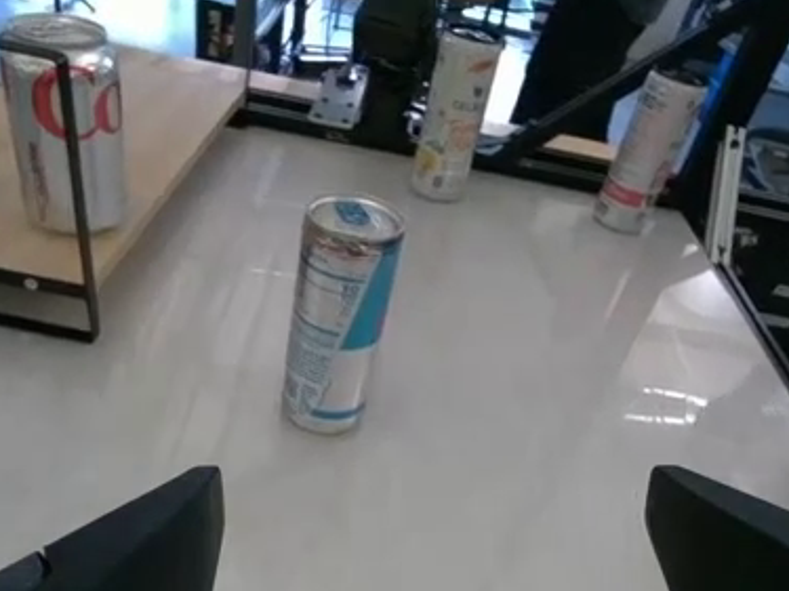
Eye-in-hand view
Which way is the round metal can at pixel x=70, y=34 from the fingertips, left or right, and how far? In centimetres, please. Round it. Count left as positive. Answer: 19
How far ahead, along the approach direction, is the round metal can at pixel x=70, y=34 from the gripper fingers? In centimetres, please. Round it. Answer: 34
